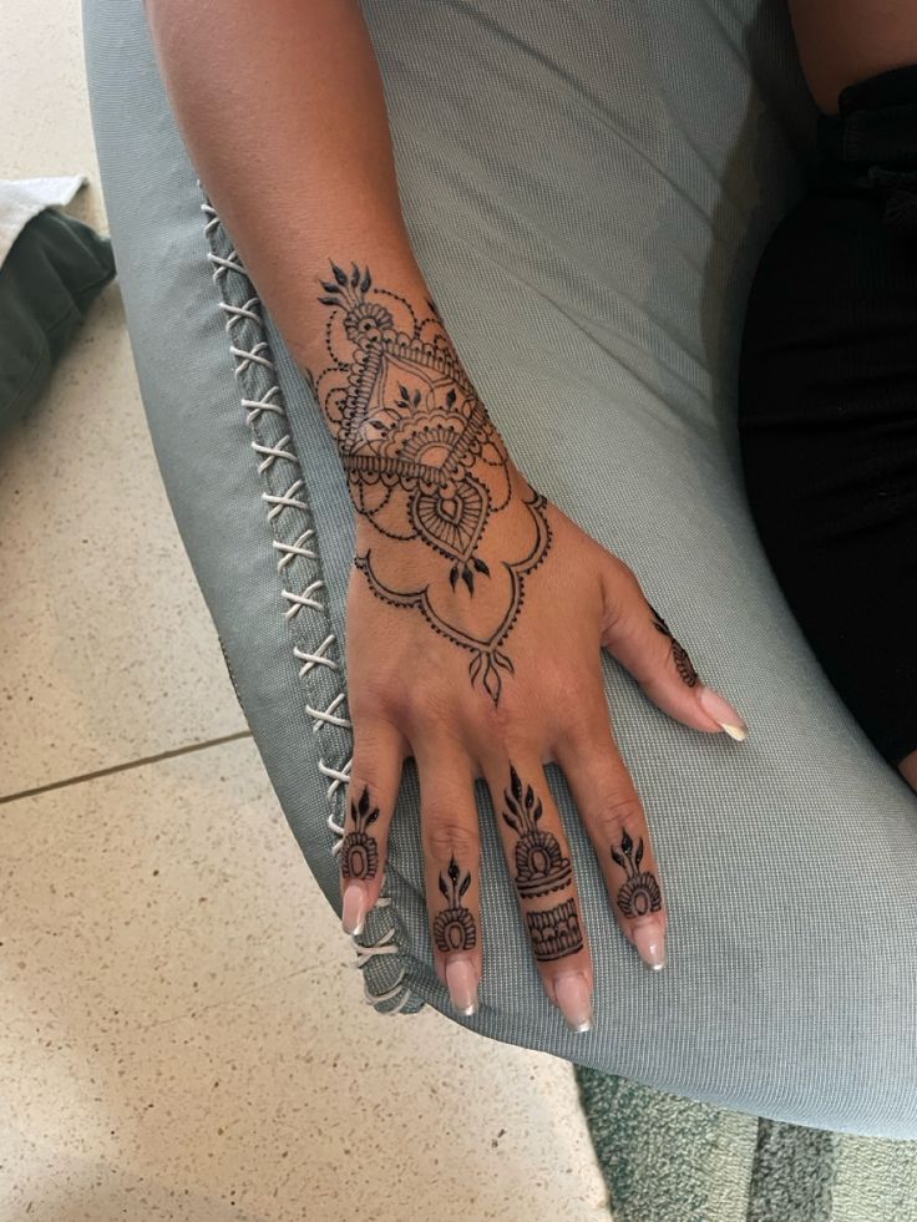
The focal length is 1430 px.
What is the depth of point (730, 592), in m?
0.435
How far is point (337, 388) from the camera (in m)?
0.405
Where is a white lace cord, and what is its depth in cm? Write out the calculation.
Position in the image: (292, 551)
Edge pixels: (198, 183), (391, 1012)
Size in pixels = √((391 − 198)² + (1012 − 183)²) = 851 px
Actual size ≈ 25.0 cm
Depth = focal length × actual size / size in pixels = 1430 × 25.0 / 851 = 42.0 cm
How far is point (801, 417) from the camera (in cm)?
44.7
